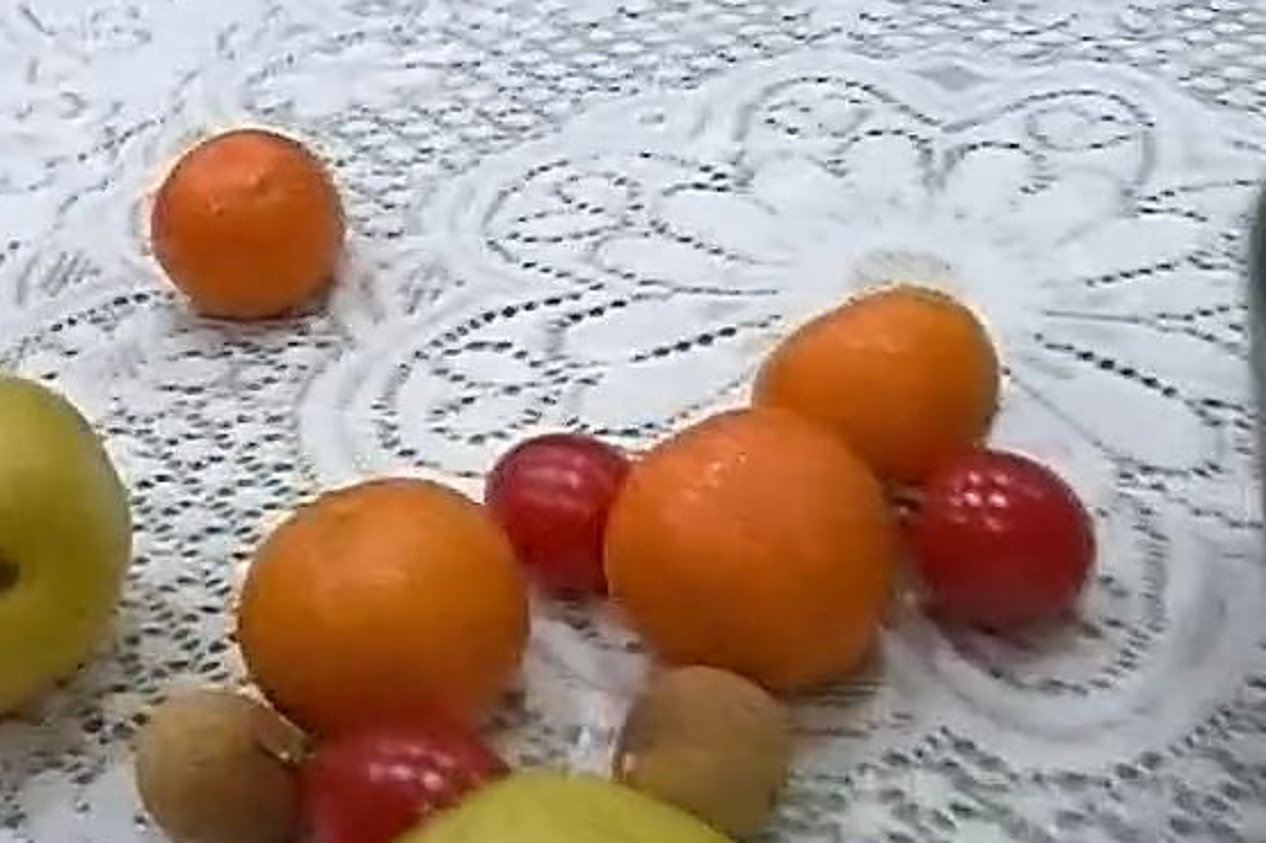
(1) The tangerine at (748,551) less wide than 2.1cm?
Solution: Nope
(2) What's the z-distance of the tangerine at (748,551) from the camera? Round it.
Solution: Roughly 26cm
